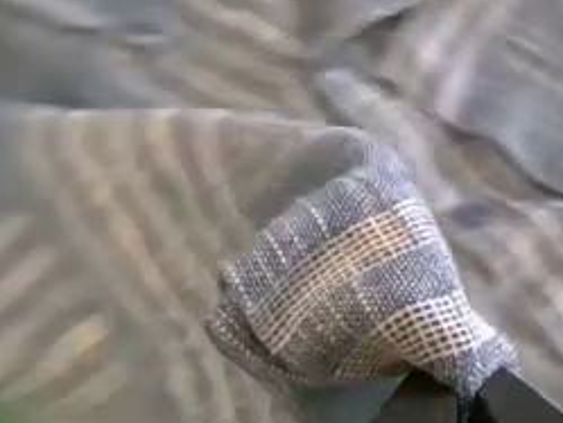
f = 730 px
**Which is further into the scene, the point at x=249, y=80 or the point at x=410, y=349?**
the point at x=249, y=80

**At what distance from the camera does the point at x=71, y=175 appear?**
0.278 m

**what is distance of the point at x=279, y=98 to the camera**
0.314 m

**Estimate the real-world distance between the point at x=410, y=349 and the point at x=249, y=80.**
0.229 m

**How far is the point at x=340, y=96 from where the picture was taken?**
0.312 m

